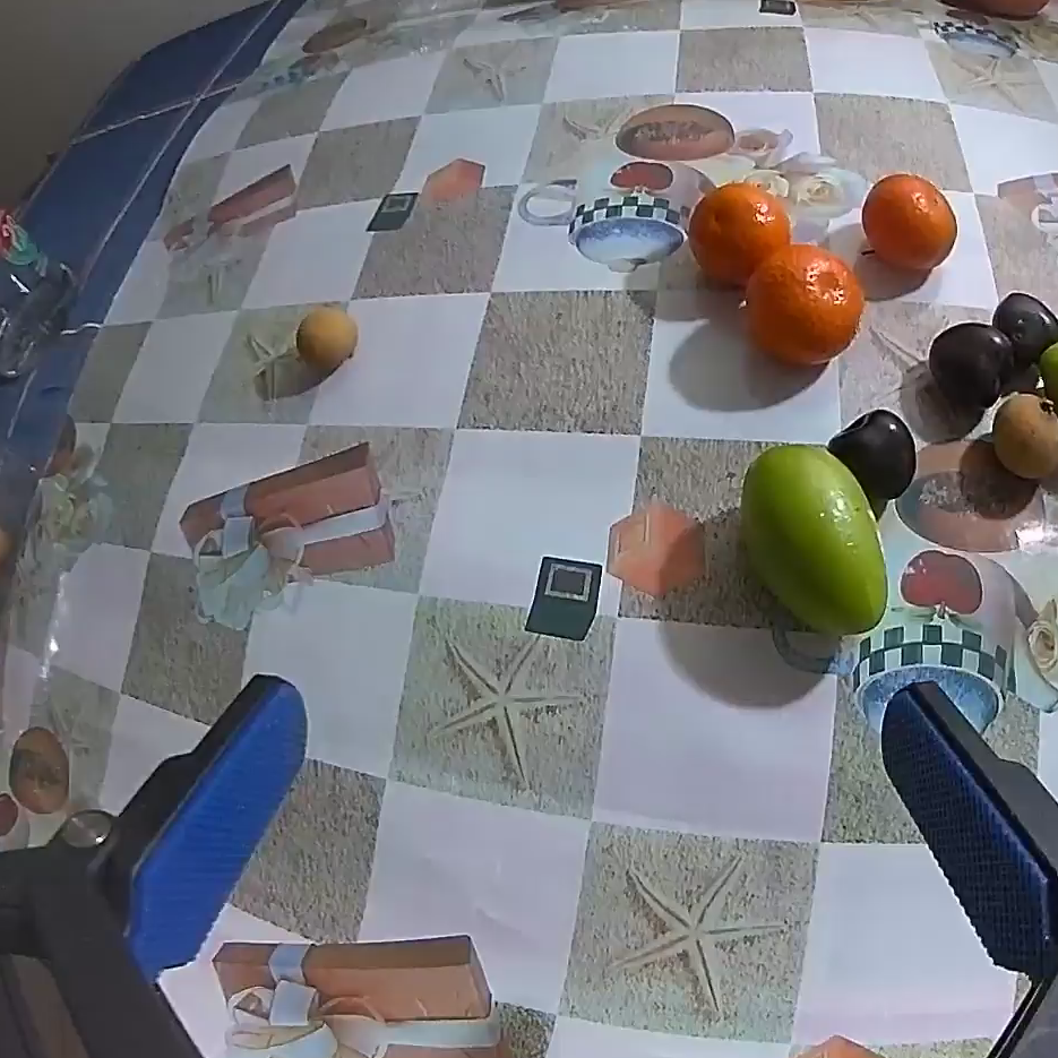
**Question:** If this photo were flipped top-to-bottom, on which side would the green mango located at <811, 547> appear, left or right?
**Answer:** right

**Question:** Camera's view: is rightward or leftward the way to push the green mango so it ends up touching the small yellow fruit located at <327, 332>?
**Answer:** leftward

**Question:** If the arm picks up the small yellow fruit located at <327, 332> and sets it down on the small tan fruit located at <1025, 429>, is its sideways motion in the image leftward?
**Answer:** no

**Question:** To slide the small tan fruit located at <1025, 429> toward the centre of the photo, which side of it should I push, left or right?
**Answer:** right

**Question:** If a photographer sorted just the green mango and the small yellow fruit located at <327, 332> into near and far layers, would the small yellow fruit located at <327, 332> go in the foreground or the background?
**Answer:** the background

